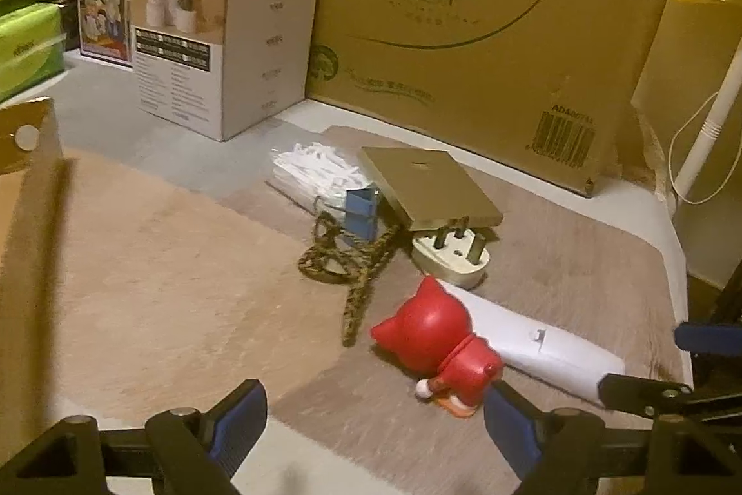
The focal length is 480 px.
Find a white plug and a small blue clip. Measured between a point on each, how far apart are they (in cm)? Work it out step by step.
White plug: at (452, 253), depth: about 32.1 cm
Small blue clip: at (361, 215), depth: about 31.4 cm
Difference in the image plane: about 6.5 cm
Depth difference = 32.1 - 31.4 = 0.7 cm
Straight-line distance = sqrt(difference in the image plane^2 + depth difference^2) = sqrt(6.5^2 + 0.7^2) = 6.5 cm
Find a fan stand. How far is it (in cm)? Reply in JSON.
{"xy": [719, 102], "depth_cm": 67.1}
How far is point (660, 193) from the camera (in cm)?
49.6
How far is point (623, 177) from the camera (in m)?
0.49
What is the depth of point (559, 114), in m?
0.41
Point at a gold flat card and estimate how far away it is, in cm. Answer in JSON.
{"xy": [429, 186], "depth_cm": 34.7}
